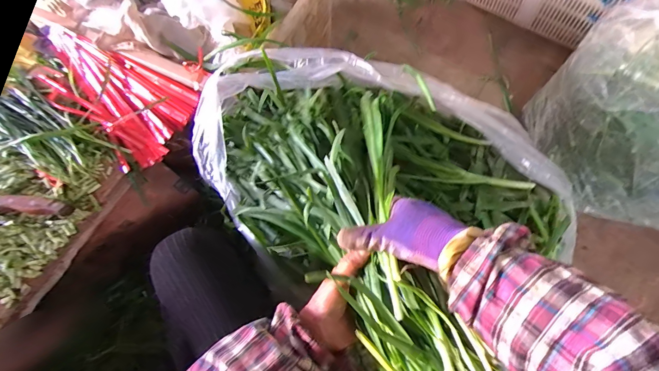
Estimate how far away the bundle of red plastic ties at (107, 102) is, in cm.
65.7
